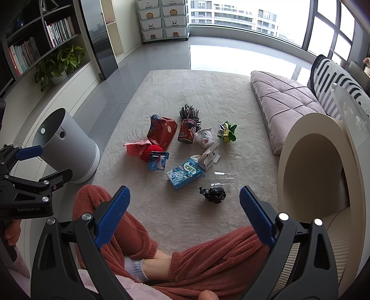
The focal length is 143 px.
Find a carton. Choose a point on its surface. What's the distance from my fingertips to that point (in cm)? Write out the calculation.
Where the fingertips would meet: pixel (185, 188), depth ≈ 12.9 cm
Carton: pixel (185, 174), depth ≈ 48.8 cm
Forward = object depth - fingertip depth = 48.8 - 12.9 = 35.9 cm
Right of the fingertips ≈ 0.2 cm
Down from the fingertips ≈ 5.3 cm
Total distance = √(forward² + right² + down²) = √(35.9² + 0.2² + 5.3²) = 36.3 cm
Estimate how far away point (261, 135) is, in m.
0.609
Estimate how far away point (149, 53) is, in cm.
132.3
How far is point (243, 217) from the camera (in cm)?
42.9
